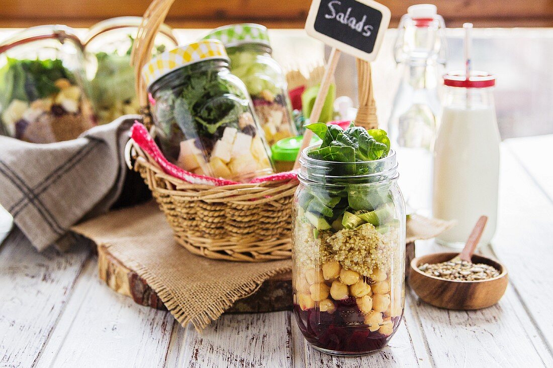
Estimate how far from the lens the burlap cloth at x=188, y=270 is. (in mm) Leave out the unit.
881

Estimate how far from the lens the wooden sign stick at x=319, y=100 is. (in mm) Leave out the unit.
868

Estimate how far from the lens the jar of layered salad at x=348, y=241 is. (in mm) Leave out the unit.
726

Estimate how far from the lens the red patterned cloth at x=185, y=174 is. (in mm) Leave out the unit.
852

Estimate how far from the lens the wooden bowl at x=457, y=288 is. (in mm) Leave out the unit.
832

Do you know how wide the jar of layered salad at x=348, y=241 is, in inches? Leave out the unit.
3.7

